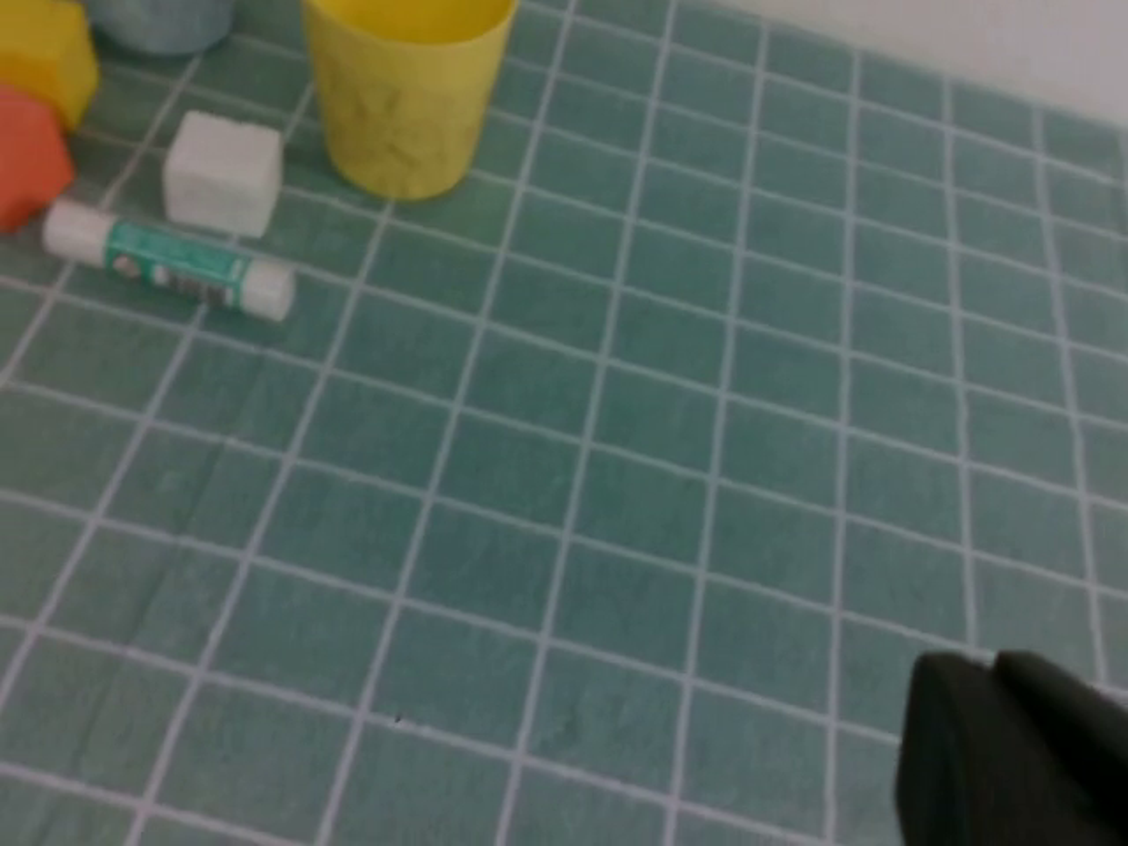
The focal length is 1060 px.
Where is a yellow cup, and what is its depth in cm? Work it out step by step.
Location: (408, 89)
Edge pixels: (316, 100), (489, 100)
Size in the image = 489 − 316 = 173 px
Physical size ≈ 6.7 cm
Distance = focal length × physical size ÷ size in the image = 1060 × 6.7 ÷ 173 = 41.1 cm
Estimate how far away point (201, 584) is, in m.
0.337
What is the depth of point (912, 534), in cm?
40.8
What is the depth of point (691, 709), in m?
0.349
